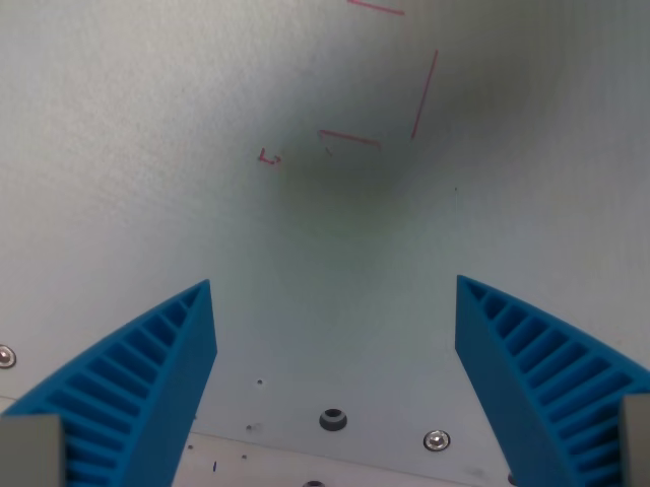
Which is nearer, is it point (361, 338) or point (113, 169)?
point (113, 169)

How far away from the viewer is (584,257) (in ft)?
1.168

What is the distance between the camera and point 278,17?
1.001ft

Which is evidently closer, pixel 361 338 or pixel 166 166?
pixel 166 166

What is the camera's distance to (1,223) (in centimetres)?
35.4

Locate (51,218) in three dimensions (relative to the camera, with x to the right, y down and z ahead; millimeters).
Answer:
(-158, -18, 352)

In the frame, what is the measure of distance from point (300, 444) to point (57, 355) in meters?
0.166

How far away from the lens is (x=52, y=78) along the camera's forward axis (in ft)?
1.046

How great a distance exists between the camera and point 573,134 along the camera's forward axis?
328 millimetres

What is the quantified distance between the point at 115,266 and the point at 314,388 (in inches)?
5.68

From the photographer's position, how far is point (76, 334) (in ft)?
1.259

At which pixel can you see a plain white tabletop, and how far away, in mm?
(152, 152), 335 mm

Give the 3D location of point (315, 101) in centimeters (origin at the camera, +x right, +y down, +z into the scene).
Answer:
(-0.7, -7.8, 32.3)

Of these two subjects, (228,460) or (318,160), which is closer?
(318,160)

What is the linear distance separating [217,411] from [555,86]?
0.280 metres

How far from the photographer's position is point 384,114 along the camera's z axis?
12.79 inches

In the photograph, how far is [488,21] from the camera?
1.000 feet

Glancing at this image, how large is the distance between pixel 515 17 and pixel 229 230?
0.617ft
